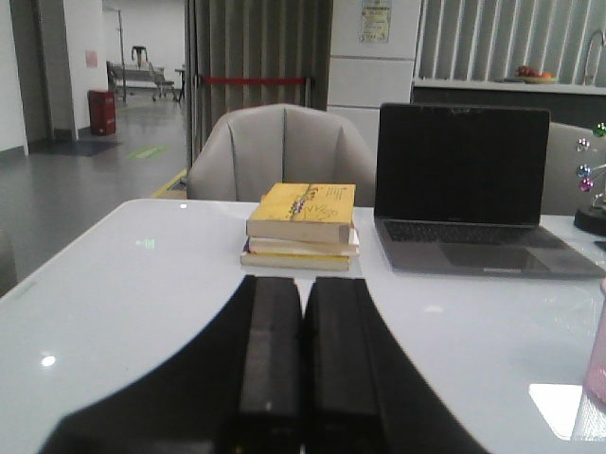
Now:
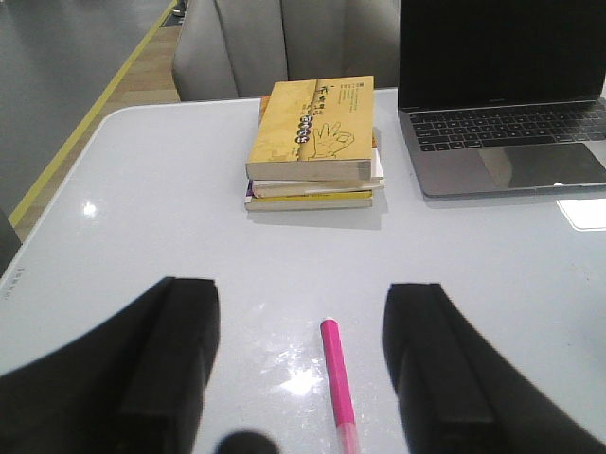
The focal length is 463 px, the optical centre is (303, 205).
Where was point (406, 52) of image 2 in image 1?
[382, 171]
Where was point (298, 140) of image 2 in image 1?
[291, 211]
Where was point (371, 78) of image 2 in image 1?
[353, 186]
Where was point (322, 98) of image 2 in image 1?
[313, 193]
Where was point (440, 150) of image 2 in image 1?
[407, 242]
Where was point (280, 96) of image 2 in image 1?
[279, 189]
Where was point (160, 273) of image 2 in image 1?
[159, 294]
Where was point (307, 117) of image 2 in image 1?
[300, 201]
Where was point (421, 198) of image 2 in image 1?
[391, 270]
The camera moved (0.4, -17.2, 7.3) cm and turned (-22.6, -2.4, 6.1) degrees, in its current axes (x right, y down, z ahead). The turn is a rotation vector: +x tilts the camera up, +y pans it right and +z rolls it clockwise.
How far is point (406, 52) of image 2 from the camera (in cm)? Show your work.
Same point in image 1: (382, 171)
Lens distortion: small
Corrected for the turn = (382, 171) rotated by (22.6, 2.4, -6.1) degrees = (398, -41)
Shift in y = -41 - 52 = -93 px
Pixels from centre = -41 - 205 = -246 px
Depth = (focal length * move down - pixels from centre * move ahead) / shift = (463 * (-17.2) - (-246) * 7.3) / (-93) = (-7963.6 - (-1795.8)) / (-93) = -6167.8 / (-93) = 66.3 cm
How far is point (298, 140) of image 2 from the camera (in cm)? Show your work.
Same point in image 1: (291, 211)
Lens distortion: small
Corrected for the turn = (291, 211) rotated by (22.6, 2.4, -6.1) degrees = (301, 20)
Shift in y = 20 - 140 = -120 px
Pixels from centre = 20 - 205 = -185 px
Depth = (focal length * move down - pixels from centre * move ahead) / shift = (463 * (-17.2) - (-185) * 7.3) / (-120) = (-7963.6 - (-1350.5)) / (-120) = -6613.1 / (-120) = 55.1 cm
